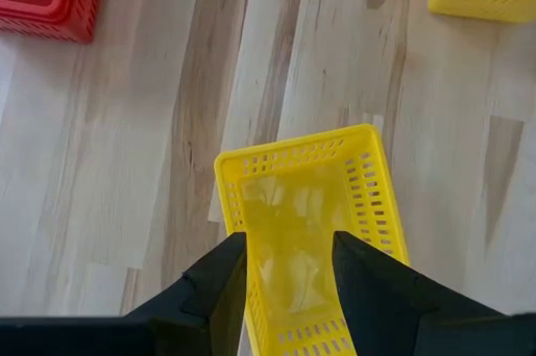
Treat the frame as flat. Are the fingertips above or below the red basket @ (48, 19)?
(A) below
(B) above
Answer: A
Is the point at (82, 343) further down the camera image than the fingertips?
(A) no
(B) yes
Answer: B
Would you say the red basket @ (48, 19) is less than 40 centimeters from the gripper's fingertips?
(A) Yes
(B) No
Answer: A
